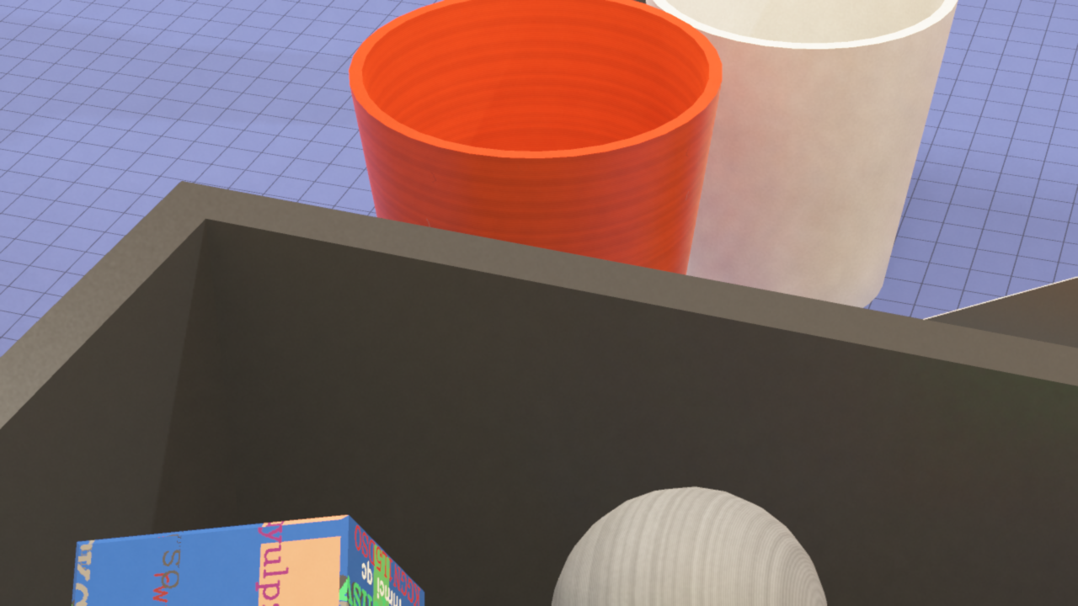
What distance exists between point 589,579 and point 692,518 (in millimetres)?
18

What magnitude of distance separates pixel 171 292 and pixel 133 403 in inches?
0.85

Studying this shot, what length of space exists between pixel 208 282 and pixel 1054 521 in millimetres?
160

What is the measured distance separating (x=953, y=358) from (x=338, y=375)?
11.8 centimetres

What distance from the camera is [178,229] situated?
389mm

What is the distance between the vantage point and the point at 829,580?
384mm

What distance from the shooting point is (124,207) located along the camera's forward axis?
2.076 ft

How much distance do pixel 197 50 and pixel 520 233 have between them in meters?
0.293

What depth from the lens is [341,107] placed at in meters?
0.685

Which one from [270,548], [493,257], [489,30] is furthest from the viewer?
[489,30]

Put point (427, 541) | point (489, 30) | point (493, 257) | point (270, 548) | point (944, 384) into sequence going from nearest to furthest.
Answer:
point (270, 548) → point (944, 384) → point (493, 257) → point (427, 541) → point (489, 30)

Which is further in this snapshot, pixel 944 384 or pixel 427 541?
pixel 427 541

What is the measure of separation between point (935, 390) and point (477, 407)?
8.7 cm

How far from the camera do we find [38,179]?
0.647 meters

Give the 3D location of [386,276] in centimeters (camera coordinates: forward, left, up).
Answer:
(38.4, 2.8, 0.5)

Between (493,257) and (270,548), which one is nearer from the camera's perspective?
(270,548)

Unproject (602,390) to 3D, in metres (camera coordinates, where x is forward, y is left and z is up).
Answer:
(0.380, -0.011, -0.016)

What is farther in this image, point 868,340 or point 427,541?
point 427,541

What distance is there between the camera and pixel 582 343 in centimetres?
37.6

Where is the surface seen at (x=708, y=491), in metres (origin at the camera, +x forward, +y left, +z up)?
(0.325, -0.026, -0.029)

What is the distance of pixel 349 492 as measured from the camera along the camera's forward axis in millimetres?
416

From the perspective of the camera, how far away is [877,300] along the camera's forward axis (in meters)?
0.586

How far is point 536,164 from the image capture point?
0.448 metres
